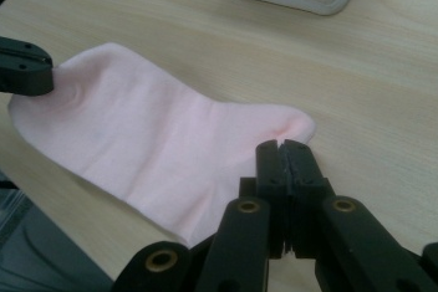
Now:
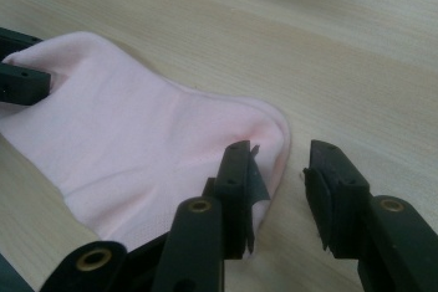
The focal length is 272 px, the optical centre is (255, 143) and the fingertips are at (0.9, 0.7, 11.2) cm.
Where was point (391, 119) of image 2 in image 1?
[396, 136]
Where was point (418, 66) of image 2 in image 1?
[418, 90]
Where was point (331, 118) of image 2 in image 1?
[346, 137]
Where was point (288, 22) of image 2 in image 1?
[306, 57]
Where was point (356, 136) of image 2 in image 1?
[368, 151]
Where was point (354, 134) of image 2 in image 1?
[366, 150]
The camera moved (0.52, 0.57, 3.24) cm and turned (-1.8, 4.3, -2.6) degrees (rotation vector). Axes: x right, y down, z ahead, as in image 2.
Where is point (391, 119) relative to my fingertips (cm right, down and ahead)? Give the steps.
Same point in image 1: (396, 136)
Lens distortion: small
Corrected for the turn = (396, 136) rotated by (1.8, -4.3, 2.6) degrees = (371, 134)
Parallax in x = 371 - 391 = -20 px
Pixels from centre = 371 - 255 = 116 px
Depth = (focal length * move right - pixels from centre * move ahead) / parallax = (272 * 0.52 - 116 * 3.24) / (-20) = (141.44 - 375.84) / (-20) = -234.4 / (-20) = 11.7 cm
Right of the camera = (x - centre x) * depth / focal length = (391 - 255) * 11.7 / 272 = 5.8 cm
Down from the camera = (y - centre y) * depth / focal length = (119 - 143) * 11.7 / 272 = -1.0 cm
From the fingertips = (right, down, depth) - fingertips = (5.8, -1.0, 11.7) - (0.9, 0.7, 11.2) = (4.9, -1.7, 0.5) cm
Between the fingers? no
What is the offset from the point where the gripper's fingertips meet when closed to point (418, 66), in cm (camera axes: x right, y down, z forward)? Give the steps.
Same point in image 1: (418, 90)
Lens distortion: small
Corrected for the turn = (418, 90) rotated by (1.8, -4.3, 2.6) degrees = (395, 90)
Parallax in y = 90 - 66 = 24 px
Pixels from centre = 90 - 143 = -53 px
Depth = (focal length * move down - pixels from centre * move ahead) / parallax = (272 * 0.57 - (-53) * 3.24) / 24 = (155.04 - (-171.72)) / 24 = 326.76 / 24 = 13.6 cm
Right of the camera = (x - centre x) * depth / focal length = (418 - 255) * 13.6 / 272 = 8.1 cm
Down from the camera = (y - centre y) * depth / focal length = (66 - 143) * 13.6 / 272 = -3.9 cm
From the fingertips = (right, down, depth) - fingertips = (8.1, -3.9, 13.6) - (0.9, 0.7, 11.2) = (7.2, -4.6, 2.4) cm
Between the fingers? no
